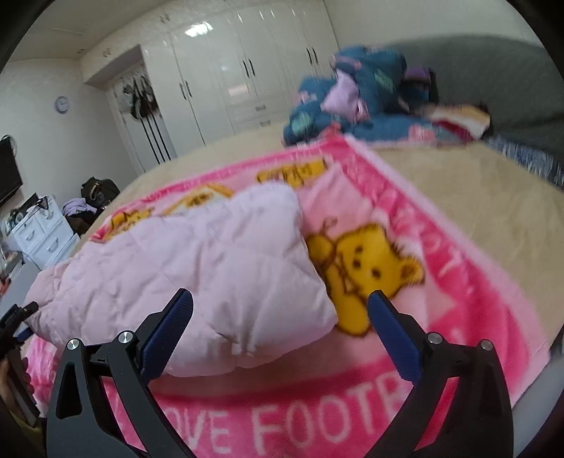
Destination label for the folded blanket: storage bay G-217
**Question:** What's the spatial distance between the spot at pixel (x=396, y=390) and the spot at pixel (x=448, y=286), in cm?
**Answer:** 13.6

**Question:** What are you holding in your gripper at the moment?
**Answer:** My gripper isn't holding anything; its black fingers are open above the bed.

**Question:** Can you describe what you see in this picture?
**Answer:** I see a bedroom where a pale pink, puffy, floral-patterned item lies on a bed covered with a bright pink blanket with yellow bears, with more bedding piled behind it and white cupboards along the back.

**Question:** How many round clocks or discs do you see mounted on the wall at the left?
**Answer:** There is one round object on the wall at the left.

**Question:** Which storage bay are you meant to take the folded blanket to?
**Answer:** The folded blanket should go to storage bay G-217.

